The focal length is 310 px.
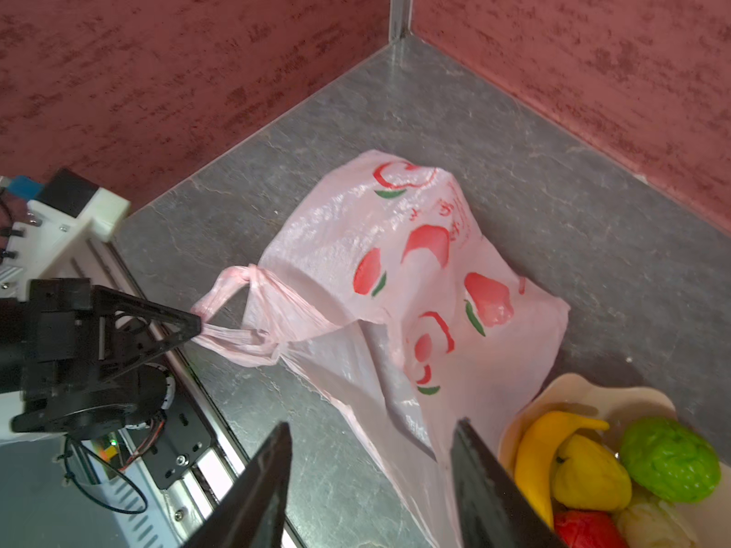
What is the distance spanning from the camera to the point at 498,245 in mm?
474

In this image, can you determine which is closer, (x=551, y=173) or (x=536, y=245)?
(x=536, y=245)

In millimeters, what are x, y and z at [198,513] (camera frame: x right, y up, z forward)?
(-185, -248, 350)

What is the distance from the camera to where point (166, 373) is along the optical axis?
0.392m

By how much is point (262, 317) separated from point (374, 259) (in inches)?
4.65

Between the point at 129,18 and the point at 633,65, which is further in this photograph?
the point at 633,65

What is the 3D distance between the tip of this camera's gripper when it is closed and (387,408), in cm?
31.1

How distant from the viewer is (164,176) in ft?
1.830

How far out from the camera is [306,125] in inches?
22.64

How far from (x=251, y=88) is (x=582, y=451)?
2.283ft

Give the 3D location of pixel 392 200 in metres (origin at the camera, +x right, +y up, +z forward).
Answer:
(0.028, 0.071, 0.315)

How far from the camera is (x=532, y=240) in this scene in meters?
0.477

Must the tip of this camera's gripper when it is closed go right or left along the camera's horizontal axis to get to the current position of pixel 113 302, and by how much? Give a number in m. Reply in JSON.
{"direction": "left", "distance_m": 0.186}

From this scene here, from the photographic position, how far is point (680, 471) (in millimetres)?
276

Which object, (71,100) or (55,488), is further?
(71,100)

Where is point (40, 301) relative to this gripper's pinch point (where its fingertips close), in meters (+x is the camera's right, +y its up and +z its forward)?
(-0.200, 0.032, 0.097)

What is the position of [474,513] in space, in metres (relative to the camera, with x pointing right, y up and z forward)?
(0.029, -0.059, 0.083)

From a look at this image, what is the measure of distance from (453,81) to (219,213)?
511 millimetres

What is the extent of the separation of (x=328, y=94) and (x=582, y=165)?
484 mm

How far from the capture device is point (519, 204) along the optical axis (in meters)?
0.502

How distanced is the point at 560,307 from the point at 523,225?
0.159 m

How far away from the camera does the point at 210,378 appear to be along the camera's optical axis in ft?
1.331

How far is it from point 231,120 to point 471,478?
2.146ft

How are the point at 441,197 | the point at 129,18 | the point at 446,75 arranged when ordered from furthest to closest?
the point at 446,75
the point at 129,18
the point at 441,197

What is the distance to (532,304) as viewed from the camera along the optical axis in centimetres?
36.3

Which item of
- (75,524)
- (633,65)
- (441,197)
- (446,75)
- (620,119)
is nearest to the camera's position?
(441,197)

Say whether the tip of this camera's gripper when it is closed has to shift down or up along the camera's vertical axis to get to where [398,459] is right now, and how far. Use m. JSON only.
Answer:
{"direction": "down", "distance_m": 0.146}
